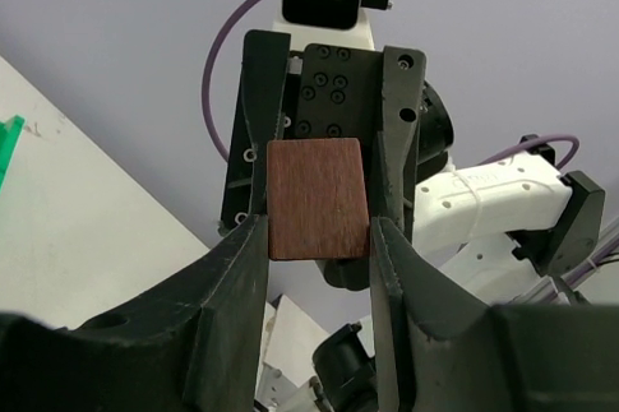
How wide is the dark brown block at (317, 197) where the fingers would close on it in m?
0.030m

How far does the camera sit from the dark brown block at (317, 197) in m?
0.155m

